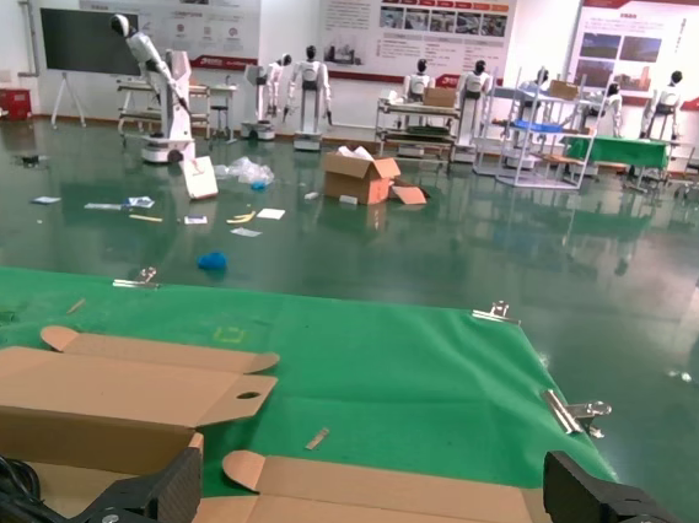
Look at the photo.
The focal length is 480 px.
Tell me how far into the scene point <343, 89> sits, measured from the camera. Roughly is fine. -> 6.6 meters.
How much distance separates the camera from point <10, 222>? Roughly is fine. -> 3.0 meters.
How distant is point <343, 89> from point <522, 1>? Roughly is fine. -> 2.5 meters.
